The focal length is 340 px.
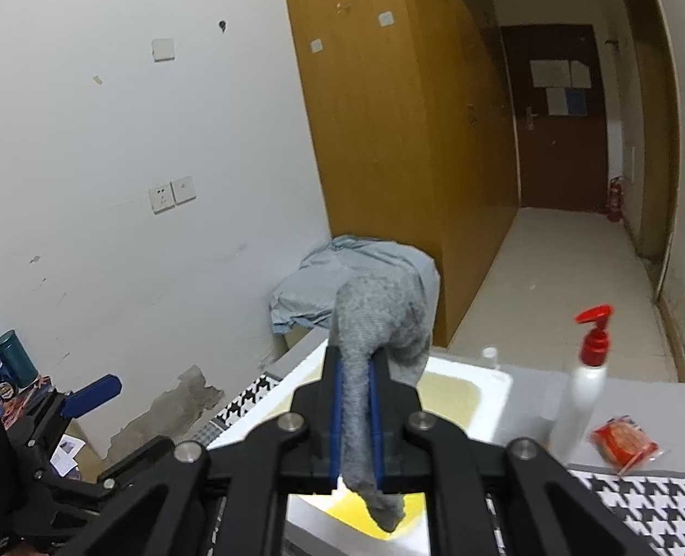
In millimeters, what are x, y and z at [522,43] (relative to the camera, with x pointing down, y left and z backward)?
(-2384, -1816, -2410)

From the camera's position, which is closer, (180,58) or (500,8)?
(180,58)

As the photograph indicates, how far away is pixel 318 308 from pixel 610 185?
3.218m

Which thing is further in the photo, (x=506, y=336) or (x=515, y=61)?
(x=515, y=61)

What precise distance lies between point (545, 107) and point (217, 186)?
10.637ft

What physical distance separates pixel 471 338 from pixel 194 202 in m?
1.433

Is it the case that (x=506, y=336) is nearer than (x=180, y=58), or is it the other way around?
(x=180, y=58)

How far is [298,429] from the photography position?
0.075m

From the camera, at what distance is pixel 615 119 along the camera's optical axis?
2.197 m

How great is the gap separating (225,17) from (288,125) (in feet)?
1.912

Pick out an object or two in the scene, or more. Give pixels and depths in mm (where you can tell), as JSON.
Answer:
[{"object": "red snack packet", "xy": [624, 442]}, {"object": "white pump bottle", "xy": [583, 390], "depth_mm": 222}, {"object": "gray sock", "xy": [381, 319], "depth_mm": 105}, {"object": "foam box", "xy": [490, 390], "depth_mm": 222}]

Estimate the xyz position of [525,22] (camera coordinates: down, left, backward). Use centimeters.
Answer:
(-259.5, -183.7, -226.2)

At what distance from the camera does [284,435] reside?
0.240ft

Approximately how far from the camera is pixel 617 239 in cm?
216.7

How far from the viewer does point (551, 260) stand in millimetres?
2138

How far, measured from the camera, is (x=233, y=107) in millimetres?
1128

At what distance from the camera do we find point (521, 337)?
152.2 centimetres

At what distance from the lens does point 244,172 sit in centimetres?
122.7
